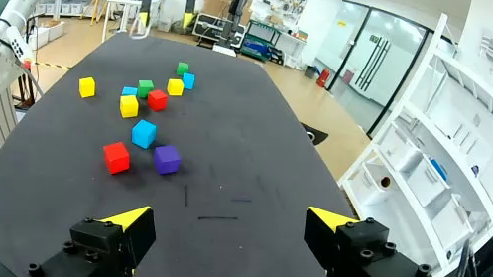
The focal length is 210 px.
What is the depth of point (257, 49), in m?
3.957
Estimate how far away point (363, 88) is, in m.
3.426
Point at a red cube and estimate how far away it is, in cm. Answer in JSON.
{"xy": [117, 156], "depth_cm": 25.1}
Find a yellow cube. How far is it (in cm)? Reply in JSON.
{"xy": [128, 101], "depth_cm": 34.9}
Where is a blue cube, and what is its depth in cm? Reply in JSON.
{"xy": [144, 133], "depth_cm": 30.8}
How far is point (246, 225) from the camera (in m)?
0.278
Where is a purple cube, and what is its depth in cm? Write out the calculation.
Location: (166, 154)
Endpoints: (167, 146), (167, 173)
Size in pixels = 173 - 146 = 27 px
True size: about 3.9 cm
Depth = focal length * true size / size in pixels = 210 * 3.9 / 27 = 30.3 cm
